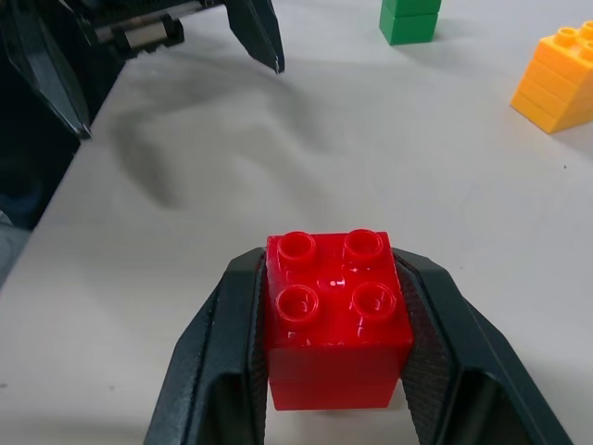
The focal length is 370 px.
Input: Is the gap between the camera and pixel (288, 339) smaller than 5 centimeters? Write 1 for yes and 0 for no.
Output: 0
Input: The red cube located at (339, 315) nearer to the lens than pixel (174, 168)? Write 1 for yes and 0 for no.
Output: 1
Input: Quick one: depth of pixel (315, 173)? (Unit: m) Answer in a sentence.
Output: Looking through the camera, pixel (315, 173) is about 0.177 meters away.
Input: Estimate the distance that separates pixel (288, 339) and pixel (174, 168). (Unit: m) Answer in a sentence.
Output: The 3D distance between pixel (288, 339) and pixel (174, 168) comes to 0.135 meters.
